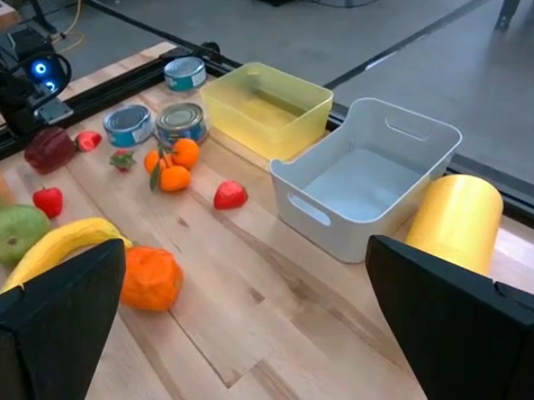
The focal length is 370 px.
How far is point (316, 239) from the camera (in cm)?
42.0
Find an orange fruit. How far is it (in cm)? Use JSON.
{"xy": [152, 156], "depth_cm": 54.0}
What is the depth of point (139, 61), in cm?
85.5
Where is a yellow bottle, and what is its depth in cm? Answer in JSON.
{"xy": [454, 227], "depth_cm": 33.4}
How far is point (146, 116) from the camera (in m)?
0.63
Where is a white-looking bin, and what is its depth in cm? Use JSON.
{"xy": [350, 188], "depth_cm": 48.1}
